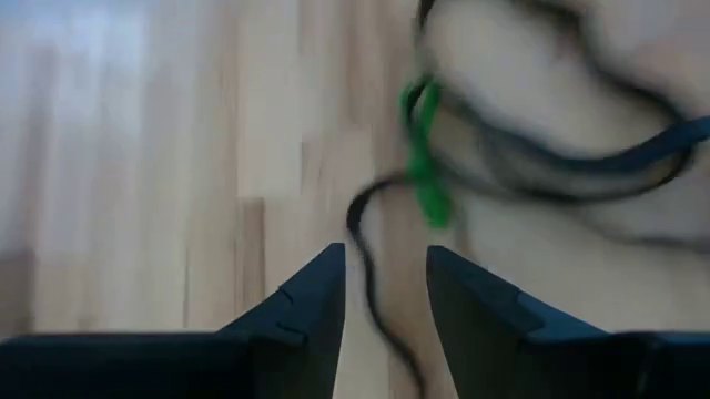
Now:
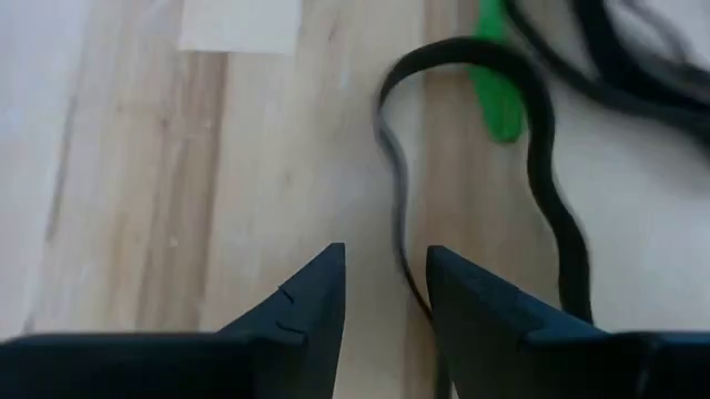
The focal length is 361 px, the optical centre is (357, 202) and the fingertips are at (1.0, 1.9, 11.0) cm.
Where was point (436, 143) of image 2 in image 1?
[393, 236]
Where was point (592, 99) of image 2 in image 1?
[495, 200]
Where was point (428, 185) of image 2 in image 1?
[390, 265]
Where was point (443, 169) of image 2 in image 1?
[399, 252]
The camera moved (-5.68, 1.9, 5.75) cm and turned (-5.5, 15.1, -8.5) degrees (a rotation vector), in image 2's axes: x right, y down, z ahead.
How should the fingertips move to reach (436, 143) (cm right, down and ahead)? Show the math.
Match in image 1: (393, 236)
Lens distortion: small
Without the rotation = (393, 236) rotated by (5.5, -15.1, 8.5) degrees = (295, 199)
Disparity in x = 295 - 436 = -141 px
Pixels from centre = 295 - 357 = -62 px
Depth = (focal length × move right - pixels from centre × move ahead) / disparity = (361 × (-5.68) - (-62) × 5.75) / (-141) = (-2050.48 - (-356.5)) / (-141) = -1693.98 / (-141) = 12.0 cm
Right of the camera = (x - centre x) × depth / focal length = (436 - 357) × 12.0 / 361 = 2.6 cm
Down from the camera = (y - centre y) × depth / focal length = (143 - 202) × 12.0 / 361 = -2.0 cm
Offset = (right, down, depth) - fingertips = (2.6, -2.0, 12.0) - (1.0, 1.9, 11.0) = (1.6, -3.9, 1.0) cm
Would closing now pinch that exact spot? no
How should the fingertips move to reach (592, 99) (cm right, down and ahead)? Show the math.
Match in image 1: (495, 200)
Lens distortion: small
Without the rotation = (495, 200) rotated by (5.5, -15.1, 8.5) degrees = (396, 179)
Disparity in x = 396 - 592 = -196 px
Pixels from centre = 396 - 357 = 39 px
Depth = (focal length × move right - pixels from centre × move ahead) / disparity = (361 × (-5.68) - 39 × 5.75) / (-196) = (-2050.48 - 224.25) / (-196) = -2274.73 / (-196) = 11.6 cm
Right of the camera ≈ 7.7 cm
Down from the camera ≈ -3.4 cm
Offset = (right, down, depth) - fingertips = (7.7, -3.4, 11.6) - (1.0, 1.9, 11.0) = (6.7, -5.3, 0.6) cm
Would closing now pinch that exact spot? no
